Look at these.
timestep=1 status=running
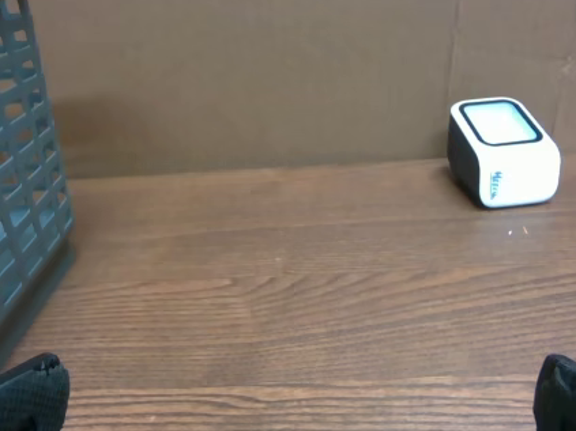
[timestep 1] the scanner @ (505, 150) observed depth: 0.46 m
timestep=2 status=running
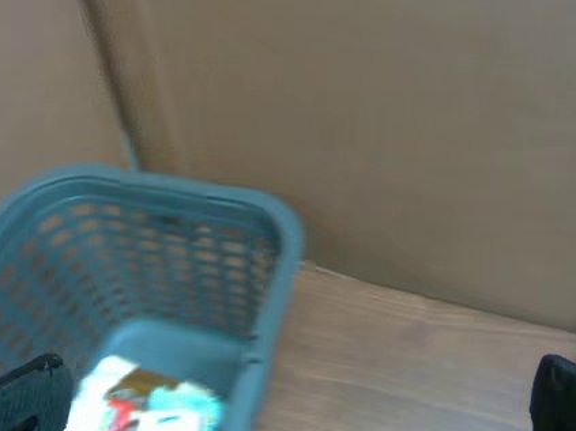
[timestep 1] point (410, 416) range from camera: 0.27 m
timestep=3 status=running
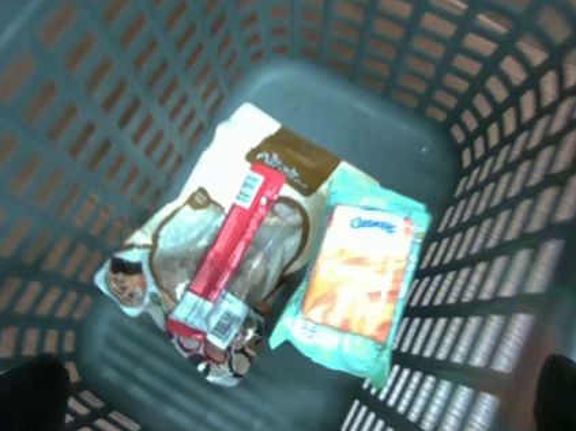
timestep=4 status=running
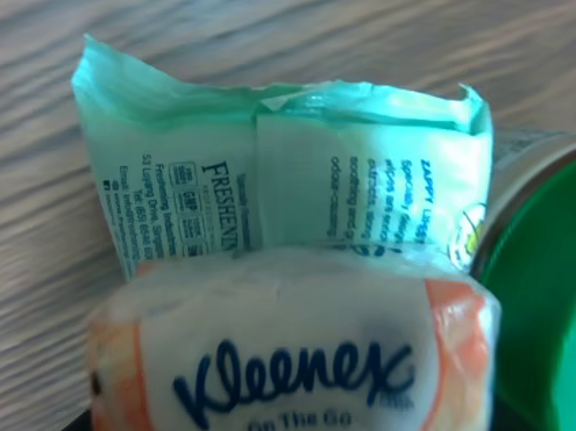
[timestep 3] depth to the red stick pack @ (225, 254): 0.36 m
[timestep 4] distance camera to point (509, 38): 0.14 m
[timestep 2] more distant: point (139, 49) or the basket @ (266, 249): point (139, 49)
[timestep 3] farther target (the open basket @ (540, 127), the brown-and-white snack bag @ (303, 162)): the brown-and-white snack bag
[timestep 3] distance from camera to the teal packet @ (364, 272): 0.26 m
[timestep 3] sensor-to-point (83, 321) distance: 0.37 m
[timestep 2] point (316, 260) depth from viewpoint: 0.75 m
